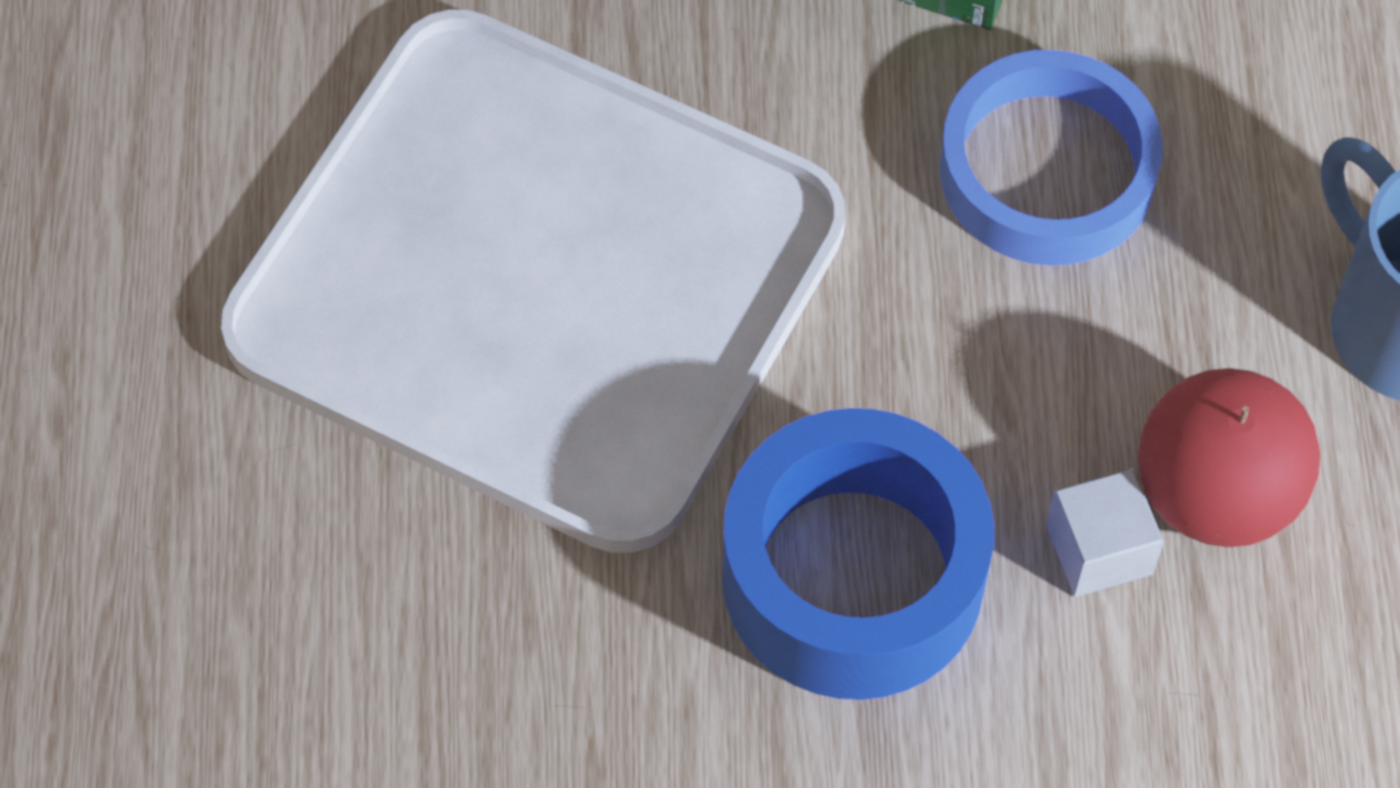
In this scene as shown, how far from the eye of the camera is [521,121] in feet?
4.710

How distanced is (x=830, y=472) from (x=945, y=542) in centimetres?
5.4

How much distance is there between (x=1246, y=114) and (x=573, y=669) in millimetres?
390

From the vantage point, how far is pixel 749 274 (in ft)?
4.602

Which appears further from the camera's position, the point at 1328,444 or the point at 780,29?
the point at 780,29

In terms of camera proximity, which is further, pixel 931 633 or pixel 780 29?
pixel 780 29

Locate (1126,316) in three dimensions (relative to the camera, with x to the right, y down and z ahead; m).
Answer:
(0.180, -0.033, 1.399)

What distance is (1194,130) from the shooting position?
4.725 feet

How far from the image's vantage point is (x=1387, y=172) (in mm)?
1345

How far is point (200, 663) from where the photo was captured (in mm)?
1324

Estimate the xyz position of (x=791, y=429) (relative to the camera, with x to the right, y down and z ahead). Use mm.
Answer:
(36, 14, 1320)

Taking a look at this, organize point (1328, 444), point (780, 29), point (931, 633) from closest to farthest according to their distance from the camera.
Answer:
1. point (931, 633)
2. point (1328, 444)
3. point (780, 29)

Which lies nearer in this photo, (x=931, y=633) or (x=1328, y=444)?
(x=931, y=633)

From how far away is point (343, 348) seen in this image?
1385 millimetres

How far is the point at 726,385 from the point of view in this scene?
1379 mm

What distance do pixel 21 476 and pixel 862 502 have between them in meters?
0.346

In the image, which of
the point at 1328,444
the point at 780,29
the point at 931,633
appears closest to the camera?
the point at 931,633

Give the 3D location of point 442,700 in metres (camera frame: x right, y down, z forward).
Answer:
(-0.102, 0.122, 1.318)

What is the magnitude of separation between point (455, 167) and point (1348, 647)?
0.427 meters

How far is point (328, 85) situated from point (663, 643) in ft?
0.988

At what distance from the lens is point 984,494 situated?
4.290ft

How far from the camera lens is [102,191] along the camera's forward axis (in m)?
1.421

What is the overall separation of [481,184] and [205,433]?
16.2 cm
